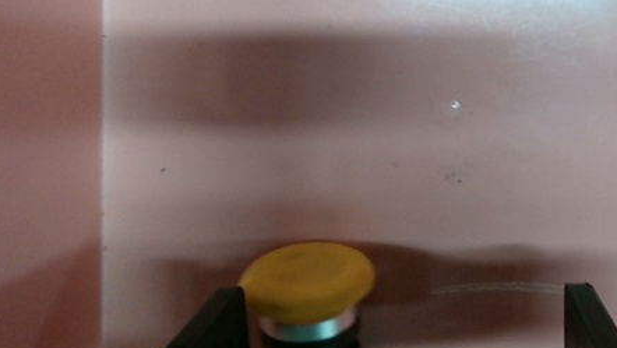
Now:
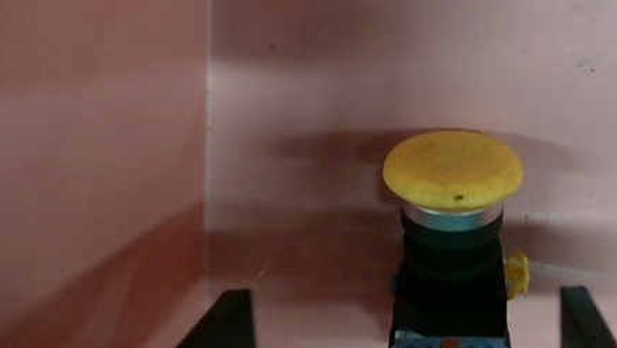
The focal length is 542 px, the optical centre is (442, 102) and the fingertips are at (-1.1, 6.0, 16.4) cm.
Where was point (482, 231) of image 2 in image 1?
[337, 339]
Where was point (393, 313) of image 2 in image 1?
out of view
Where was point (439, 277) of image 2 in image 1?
out of view
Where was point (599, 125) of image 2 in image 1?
[465, 230]
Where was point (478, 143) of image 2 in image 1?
[336, 252]
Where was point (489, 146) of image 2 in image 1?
[345, 254]
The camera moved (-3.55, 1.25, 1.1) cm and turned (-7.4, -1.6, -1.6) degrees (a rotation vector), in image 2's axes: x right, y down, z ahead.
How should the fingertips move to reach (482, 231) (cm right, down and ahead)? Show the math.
Match in image 1: (337, 339)
Lens distortion: small
Without the rotation = (337, 339) rotated by (7.4, 1.6, 1.6) degrees = (352, 256)
Parallax in x = 352 - 482 = -130 px
Pixels from centre = 352 - 442 = -90 px
Depth = (focal length * move right - pixels from centre * move ahead) / parallax = (542 * (-3.55) - (-90) * 1.1) / (-130) = (-1924.1 - (-99)) / (-130) = -1825.1 / (-130) = 14.0 cm
Right of the camera = (x - centre x) * depth / focal length = (482 - 442) * 14.0 / 542 = 1.0 cm
Down from the camera = (y - centre y) * depth / focal length = (231 - 102) * 14.0 / 542 = 3.3 cm
From the fingertips = (right, down, depth) - fingertips = (1.0, 3.3, 14.0) - (-1.1, 6.0, 16.4) = (2.1, -2.7, -2.4) cm
Between the fingers? no
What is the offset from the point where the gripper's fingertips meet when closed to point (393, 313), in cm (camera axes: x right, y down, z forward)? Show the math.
Match in image 1: out of view, so can't triangulate
Depth ~ 15.6 cm
Right of the camera = (x - centre x) * depth / focal length = (393 - 442) * 15.6 / 542 = -1.4 cm
Down from the camera = (y - centre y) * depth / focal length = (313 - 102) * 15.6 / 542 = 6.1 cm
From the fingertips = (right, down, depth) - fingertips = (-1.4, 6.1, 15.6) - (-1.1, 6.0, 16.4) = (-0.3, 0.1, -0.8) cm
Between the fingers? yes
